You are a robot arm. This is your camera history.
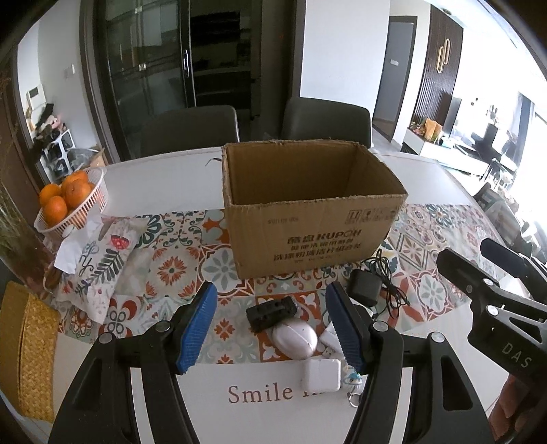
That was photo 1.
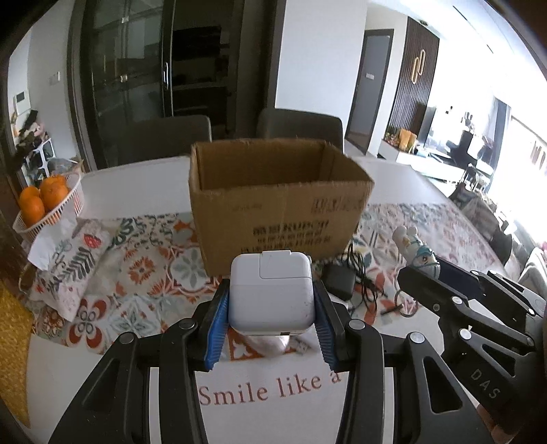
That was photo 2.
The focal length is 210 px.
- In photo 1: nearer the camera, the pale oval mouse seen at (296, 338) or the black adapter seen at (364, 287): The pale oval mouse
